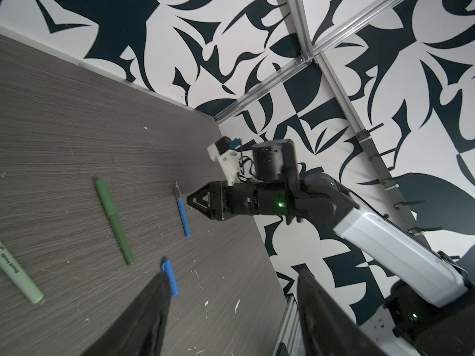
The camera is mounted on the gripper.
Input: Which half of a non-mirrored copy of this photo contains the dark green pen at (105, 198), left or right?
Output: left
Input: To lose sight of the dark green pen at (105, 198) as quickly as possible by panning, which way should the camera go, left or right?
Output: right
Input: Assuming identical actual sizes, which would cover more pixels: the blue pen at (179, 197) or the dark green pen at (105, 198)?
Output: the dark green pen
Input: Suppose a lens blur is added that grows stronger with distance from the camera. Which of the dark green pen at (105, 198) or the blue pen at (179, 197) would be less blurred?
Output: the dark green pen
